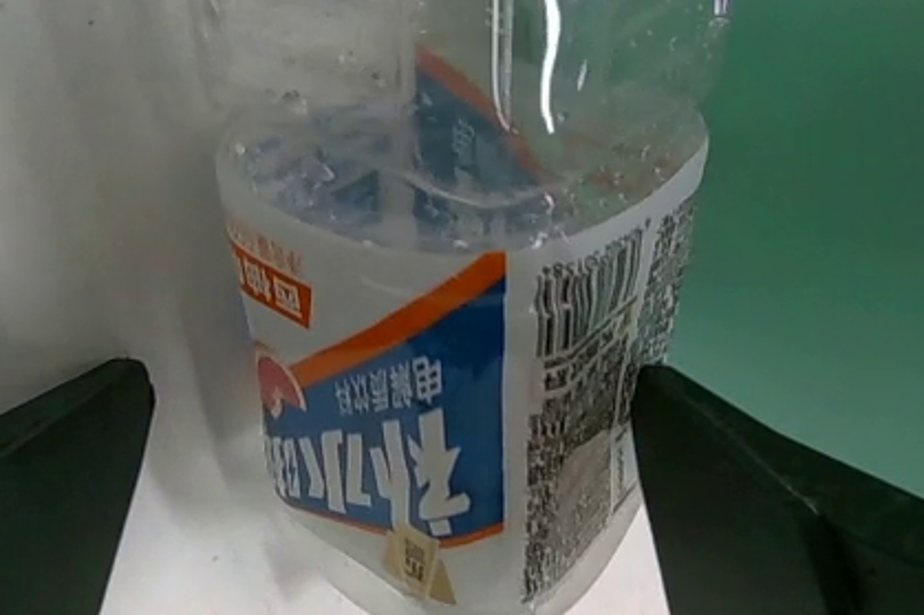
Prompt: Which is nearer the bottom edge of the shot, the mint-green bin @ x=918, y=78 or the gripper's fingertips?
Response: The gripper's fingertips are nearer the bottom of the shot than the mint-green bin @ x=918, y=78.

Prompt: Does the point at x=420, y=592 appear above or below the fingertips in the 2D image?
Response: In the 2D image, the point at x=420, y=592 is below the fingertips.

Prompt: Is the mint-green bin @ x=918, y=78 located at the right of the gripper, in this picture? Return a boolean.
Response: true

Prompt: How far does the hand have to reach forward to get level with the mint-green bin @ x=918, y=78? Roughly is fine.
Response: The mint-green bin @ x=918, y=78 is 2 cm ahead.

